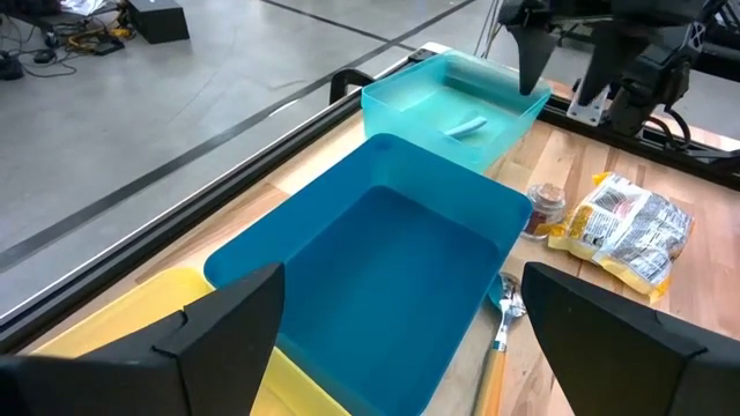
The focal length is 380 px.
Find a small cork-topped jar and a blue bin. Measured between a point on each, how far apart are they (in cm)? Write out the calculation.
Small cork-topped jar: at (546, 194), depth ≈ 39.3 cm
Blue bin: at (391, 237), depth ≈ 40.4 cm
Offset in the image plane ≈ 16.9 cm
Depth offset = 40.4 - 39.3 = 1.1 cm
Distance = sqrt(offset in the image plane^2 + depth offset^2) = sqrt(16.9^2 + 1.1^2) = 16.9 cm
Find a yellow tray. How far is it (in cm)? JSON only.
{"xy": [289, 394], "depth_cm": 25.5}
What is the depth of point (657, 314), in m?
0.073
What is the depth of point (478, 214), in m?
0.407
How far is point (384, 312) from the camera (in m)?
0.338
